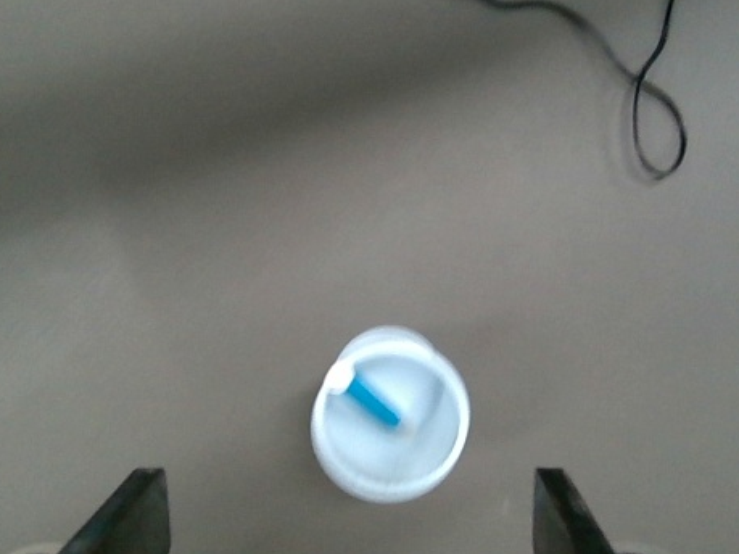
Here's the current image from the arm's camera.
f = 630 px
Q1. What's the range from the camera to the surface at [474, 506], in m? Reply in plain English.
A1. The camera sees the surface at [474, 506] at a depth of 0.462 m.

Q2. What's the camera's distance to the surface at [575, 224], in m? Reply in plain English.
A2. The surface at [575, 224] sits 0.461 m from the camera.

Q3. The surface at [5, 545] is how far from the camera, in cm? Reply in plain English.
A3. The z-distance from the camera to the surface at [5, 545] is 45.2 cm.

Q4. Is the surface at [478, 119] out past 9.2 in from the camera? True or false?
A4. True

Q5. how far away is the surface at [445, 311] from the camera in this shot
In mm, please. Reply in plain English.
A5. Relative to the camera, the surface at [445, 311] sits at a depth of 459 mm.

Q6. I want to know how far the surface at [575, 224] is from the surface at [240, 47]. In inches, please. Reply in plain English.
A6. A straight line from the surface at [575, 224] to the surface at [240, 47] would be 11.0 in long.

